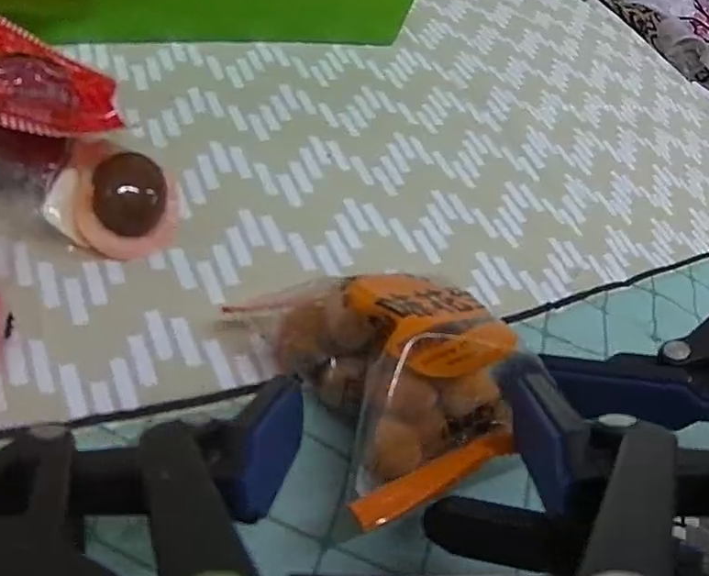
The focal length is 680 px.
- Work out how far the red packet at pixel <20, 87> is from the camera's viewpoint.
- It's 18.6cm away.
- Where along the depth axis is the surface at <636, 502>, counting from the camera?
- Close to 7.6cm.
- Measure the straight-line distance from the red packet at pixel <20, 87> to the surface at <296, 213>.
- Approximately 10.2cm.
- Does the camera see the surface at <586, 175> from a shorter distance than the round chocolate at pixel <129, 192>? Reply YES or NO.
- NO
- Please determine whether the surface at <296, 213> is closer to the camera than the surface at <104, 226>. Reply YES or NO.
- NO
